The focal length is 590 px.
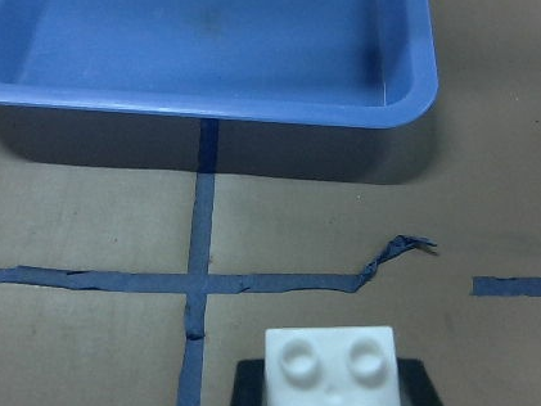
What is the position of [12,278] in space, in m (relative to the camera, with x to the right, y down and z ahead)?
(-0.124, 0.036, 0.291)

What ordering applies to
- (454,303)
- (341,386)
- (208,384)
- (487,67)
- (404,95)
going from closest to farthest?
1. (341,386)
2. (208,384)
3. (454,303)
4. (404,95)
5. (487,67)

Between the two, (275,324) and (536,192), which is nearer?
(275,324)

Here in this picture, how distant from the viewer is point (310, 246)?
0.302m

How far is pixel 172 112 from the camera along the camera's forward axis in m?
0.304

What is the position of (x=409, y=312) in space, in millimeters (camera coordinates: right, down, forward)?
(67, 53, 285)

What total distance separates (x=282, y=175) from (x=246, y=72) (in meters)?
0.079

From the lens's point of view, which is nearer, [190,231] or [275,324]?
[275,324]

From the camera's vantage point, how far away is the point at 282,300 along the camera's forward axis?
0.287m

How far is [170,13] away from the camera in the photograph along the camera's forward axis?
0.389 metres

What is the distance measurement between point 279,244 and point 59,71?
17.6cm

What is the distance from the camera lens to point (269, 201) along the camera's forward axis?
315 mm

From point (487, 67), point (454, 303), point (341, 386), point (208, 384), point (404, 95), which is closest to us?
point (341, 386)

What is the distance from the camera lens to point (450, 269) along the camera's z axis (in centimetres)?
29.7

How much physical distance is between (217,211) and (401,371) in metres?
0.183

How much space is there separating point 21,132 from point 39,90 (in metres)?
0.038

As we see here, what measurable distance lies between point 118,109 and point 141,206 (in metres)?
0.051

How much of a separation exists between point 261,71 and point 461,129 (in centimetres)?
12.5

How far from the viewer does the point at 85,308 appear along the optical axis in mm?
284

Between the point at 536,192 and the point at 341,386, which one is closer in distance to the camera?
the point at 341,386

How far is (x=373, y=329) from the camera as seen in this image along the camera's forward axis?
0.148 metres

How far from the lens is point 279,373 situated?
14.3cm

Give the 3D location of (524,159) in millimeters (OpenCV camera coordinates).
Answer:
(145, -24, 333)
